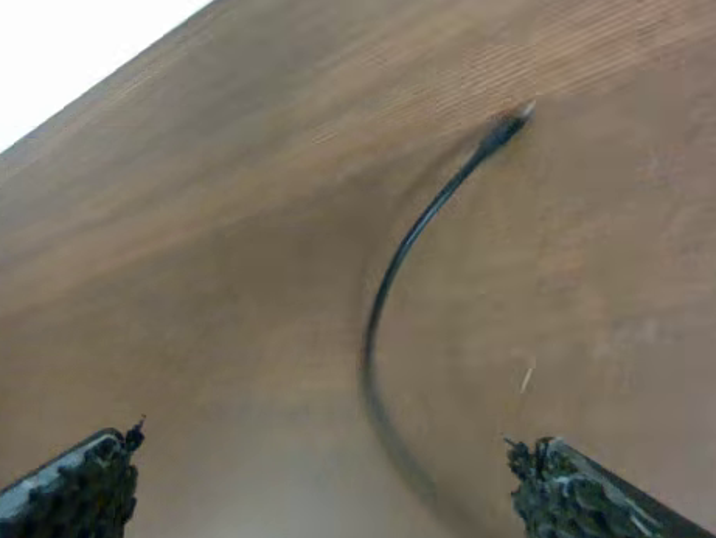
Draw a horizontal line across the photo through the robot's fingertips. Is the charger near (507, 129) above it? yes
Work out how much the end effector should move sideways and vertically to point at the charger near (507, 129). right 8.0 centimeters / up 3.5 centimeters
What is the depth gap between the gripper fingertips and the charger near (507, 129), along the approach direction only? 17.0 centimeters
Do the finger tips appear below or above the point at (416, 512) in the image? above
